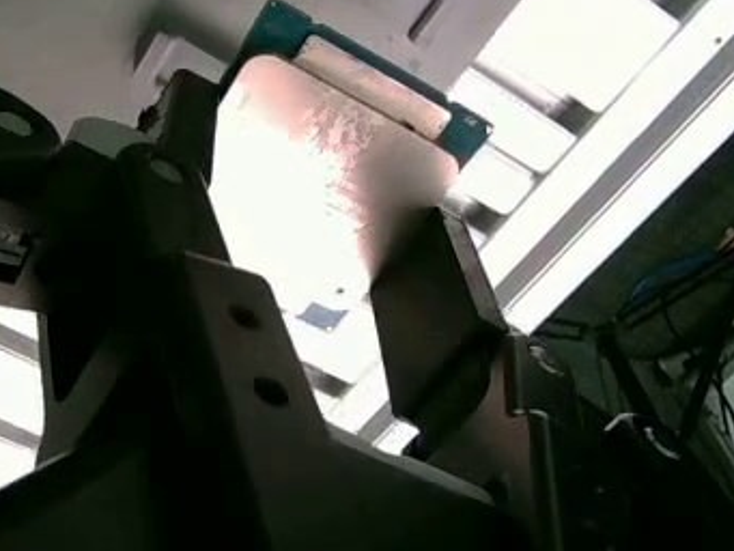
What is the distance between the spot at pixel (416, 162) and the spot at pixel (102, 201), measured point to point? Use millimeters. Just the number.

60

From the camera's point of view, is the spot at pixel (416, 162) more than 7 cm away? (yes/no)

Yes.

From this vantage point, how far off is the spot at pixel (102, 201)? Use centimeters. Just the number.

10.8

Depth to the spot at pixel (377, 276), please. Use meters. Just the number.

0.162

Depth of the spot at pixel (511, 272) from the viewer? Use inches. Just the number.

11.0

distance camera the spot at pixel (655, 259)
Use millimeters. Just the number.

1335

